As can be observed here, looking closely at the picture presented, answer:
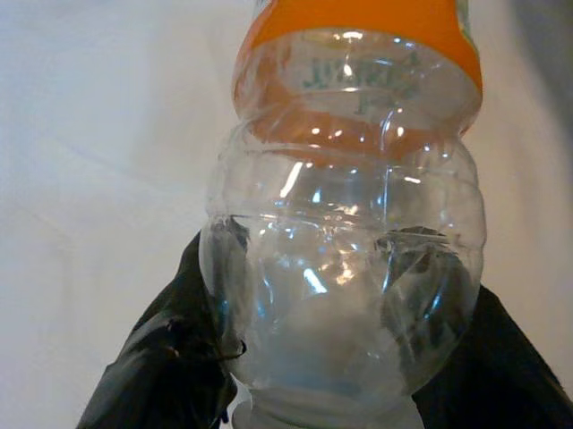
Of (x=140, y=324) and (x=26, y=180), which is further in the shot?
(x=26, y=180)

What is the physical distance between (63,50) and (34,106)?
36 millimetres

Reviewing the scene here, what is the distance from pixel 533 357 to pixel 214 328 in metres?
0.06

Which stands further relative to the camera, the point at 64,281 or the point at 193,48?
the point at 193,48

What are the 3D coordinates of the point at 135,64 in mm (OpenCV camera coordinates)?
(-77, -75, 185)

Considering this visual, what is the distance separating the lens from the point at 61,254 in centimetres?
15.3

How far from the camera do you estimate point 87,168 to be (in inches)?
6.54

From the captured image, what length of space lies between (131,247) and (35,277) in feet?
0.14

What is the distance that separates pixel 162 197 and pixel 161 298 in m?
0.10

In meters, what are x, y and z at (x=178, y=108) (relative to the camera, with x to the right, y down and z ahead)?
(-0.051, -0.048, 0.171)

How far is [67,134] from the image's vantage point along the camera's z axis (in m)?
0.17

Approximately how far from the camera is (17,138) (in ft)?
0.58

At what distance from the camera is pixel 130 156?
0.543ft

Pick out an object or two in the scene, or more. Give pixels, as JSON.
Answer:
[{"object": "bottle", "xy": [354, 179]}]

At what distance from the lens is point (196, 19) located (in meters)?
0.19

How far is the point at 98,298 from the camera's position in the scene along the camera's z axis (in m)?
0.14

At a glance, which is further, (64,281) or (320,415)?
(64,281)

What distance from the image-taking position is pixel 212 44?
18.0 centimetres
